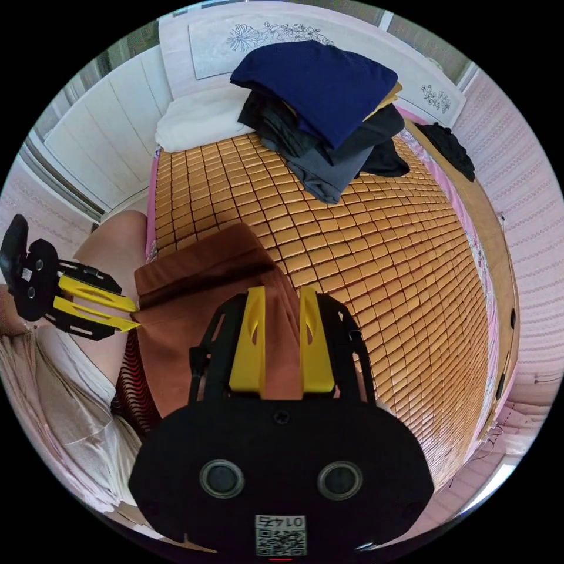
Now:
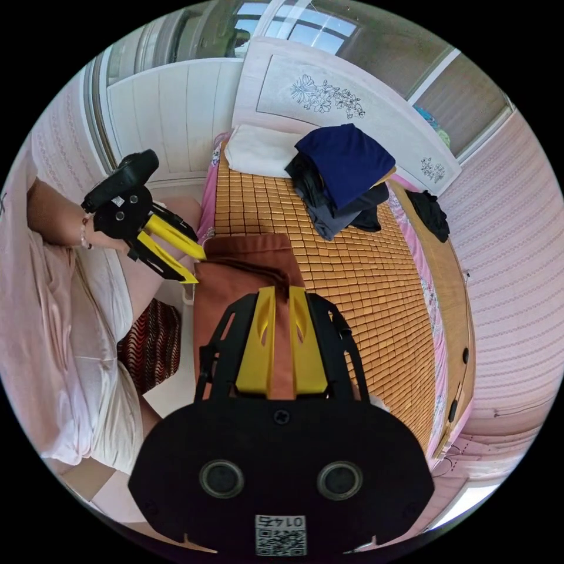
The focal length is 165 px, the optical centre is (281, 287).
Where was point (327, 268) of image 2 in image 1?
[340, 251]
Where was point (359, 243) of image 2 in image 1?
[383, 197]
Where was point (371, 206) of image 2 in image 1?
[385, 138]
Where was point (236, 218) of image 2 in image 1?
[181, 216]
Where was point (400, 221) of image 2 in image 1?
[424, 159]
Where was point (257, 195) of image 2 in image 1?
[209, 171]
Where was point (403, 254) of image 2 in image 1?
[441, 202]
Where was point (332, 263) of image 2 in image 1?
[348, 240]
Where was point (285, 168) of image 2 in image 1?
[239, 119]
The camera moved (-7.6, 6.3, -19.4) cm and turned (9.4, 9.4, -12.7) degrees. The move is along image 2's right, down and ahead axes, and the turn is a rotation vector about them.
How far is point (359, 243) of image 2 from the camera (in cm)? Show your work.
In image 1: (383, 197)
Lens distortion: too large to triangulate
Depth by eye ≈ 57.8 cm
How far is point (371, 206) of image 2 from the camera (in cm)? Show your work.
In image 1: (385, 138)
Lens distortion: too large to triangulate
Depth by eye ≈ 51.4 cm
